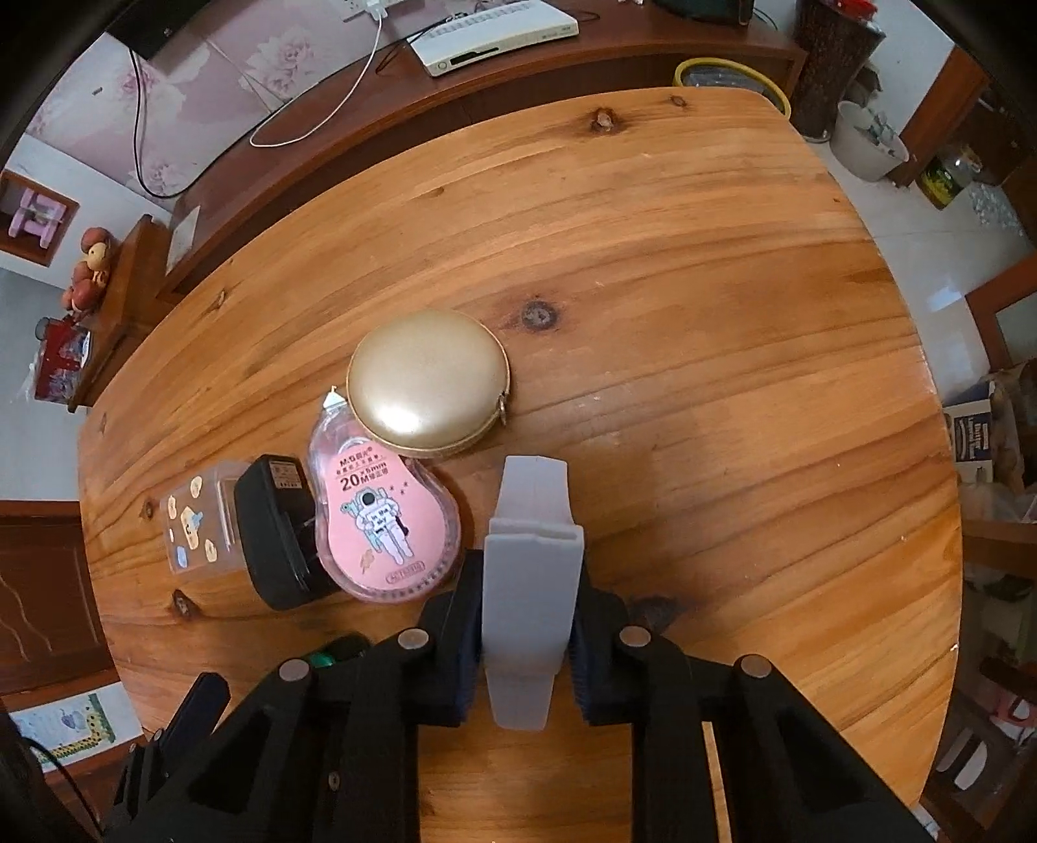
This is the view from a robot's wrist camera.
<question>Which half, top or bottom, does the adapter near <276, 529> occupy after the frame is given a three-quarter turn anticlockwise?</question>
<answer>top</answer>
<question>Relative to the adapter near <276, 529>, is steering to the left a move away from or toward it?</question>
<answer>toward</answer>
